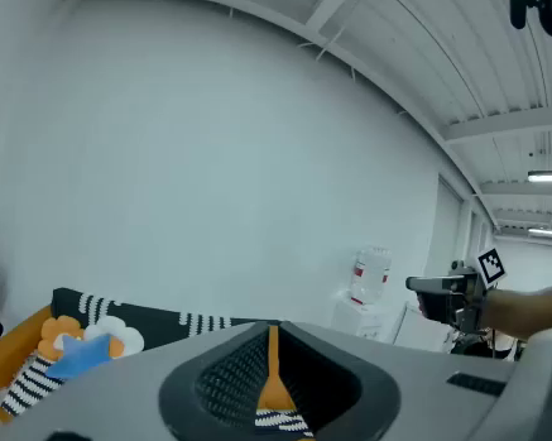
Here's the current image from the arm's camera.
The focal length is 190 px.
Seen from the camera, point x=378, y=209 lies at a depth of 1.59 m.
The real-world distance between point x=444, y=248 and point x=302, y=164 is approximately 2.79 m.
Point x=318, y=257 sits 1.36 m from the camera.
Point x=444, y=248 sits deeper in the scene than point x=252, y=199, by 1.25 m.
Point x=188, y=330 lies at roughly 0.96 m from the camera.
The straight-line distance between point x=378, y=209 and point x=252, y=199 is 1.14 m.
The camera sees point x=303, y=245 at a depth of 1.31 m.
